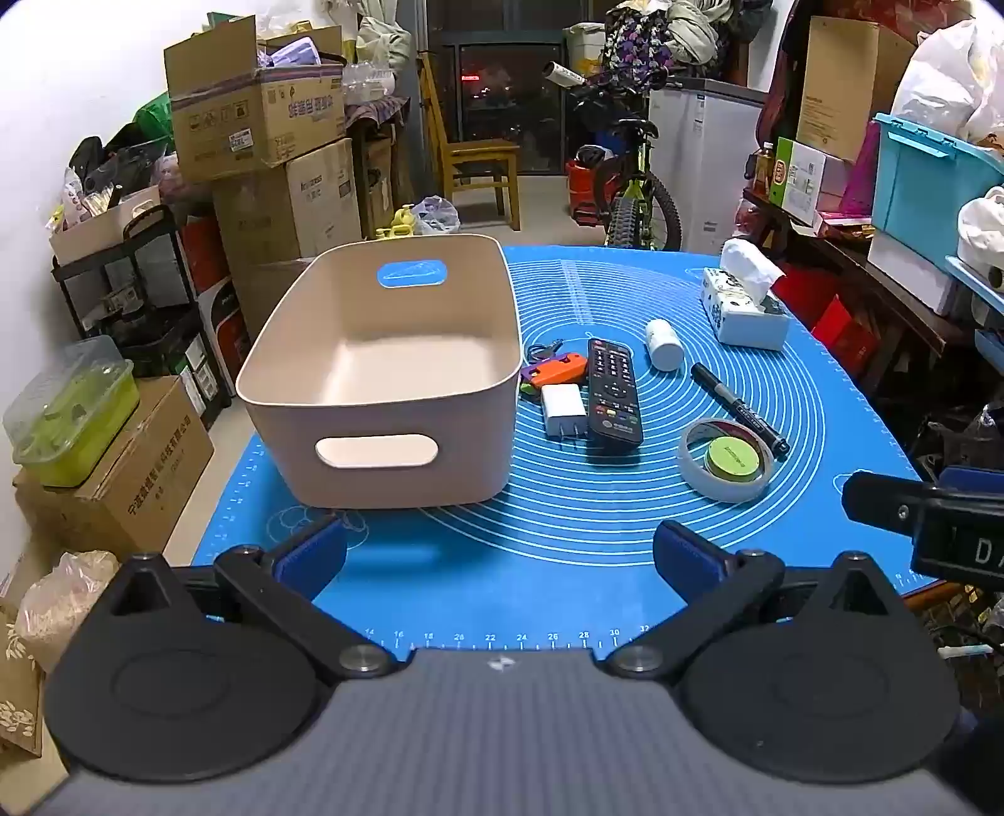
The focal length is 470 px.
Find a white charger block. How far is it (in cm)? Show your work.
Position in the image: (563, 400)
Edges: (543, 413), (584, 408)
Apparent size = √((584 - 543)² + (413 - 408)²) = 41 px
Real size ≈ 3.7 cm
Distance from the camera = focal length · real size / apparent size = 470 · 3.7 / 41 = 42.4 cm
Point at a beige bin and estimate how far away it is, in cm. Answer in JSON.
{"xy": [361, 426], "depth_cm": 28.0}
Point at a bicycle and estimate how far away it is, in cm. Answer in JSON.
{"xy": [632, 216], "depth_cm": 89.4}
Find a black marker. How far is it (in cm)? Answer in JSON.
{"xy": [779, 445], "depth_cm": 37.9}
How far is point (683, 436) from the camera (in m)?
0.381
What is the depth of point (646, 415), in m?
0.435
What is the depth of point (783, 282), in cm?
114.4
